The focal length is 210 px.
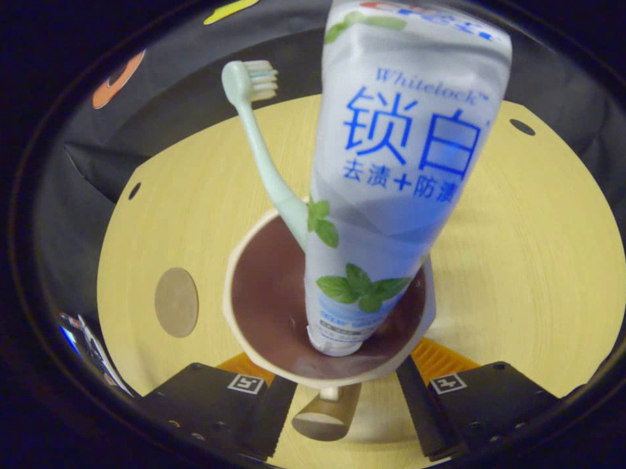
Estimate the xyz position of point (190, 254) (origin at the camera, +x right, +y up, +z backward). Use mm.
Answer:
(-154, -26, -225)

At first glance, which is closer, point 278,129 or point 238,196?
point 238,196

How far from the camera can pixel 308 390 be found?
0.134 m

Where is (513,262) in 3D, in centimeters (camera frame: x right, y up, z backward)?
(18.5, -2.9, -12.5)

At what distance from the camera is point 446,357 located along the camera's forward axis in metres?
0.071

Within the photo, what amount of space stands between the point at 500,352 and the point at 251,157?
15.07 inches

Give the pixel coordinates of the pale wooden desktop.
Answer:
(528,260)

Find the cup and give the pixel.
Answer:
(267, 306)

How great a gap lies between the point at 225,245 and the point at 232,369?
159 millimetres

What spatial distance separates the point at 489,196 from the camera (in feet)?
0.513

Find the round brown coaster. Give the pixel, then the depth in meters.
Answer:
(177,302), 0.205 meters

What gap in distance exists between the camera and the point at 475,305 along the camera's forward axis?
4.93 inches

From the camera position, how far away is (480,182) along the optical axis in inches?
6.51

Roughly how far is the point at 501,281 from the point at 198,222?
34.2 cm

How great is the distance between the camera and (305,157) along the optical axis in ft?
0.757

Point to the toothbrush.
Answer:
(254, 136)

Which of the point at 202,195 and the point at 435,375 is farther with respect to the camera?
the point at 202,195

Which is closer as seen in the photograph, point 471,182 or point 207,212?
point 471,182

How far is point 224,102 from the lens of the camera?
32.4cm

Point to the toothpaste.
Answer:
[398,182]

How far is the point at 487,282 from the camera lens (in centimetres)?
12.9
